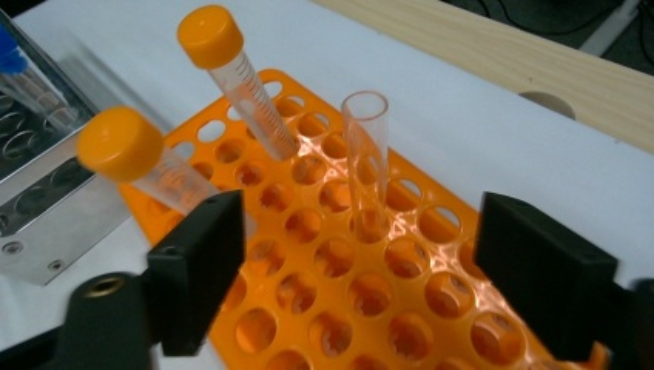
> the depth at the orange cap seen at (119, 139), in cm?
9.1cm
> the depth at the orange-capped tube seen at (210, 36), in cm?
11.2cm
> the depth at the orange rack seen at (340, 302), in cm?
14.1cm
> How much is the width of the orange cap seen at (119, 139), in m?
0.022m
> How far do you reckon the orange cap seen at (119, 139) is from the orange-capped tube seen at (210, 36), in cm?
4.6cm
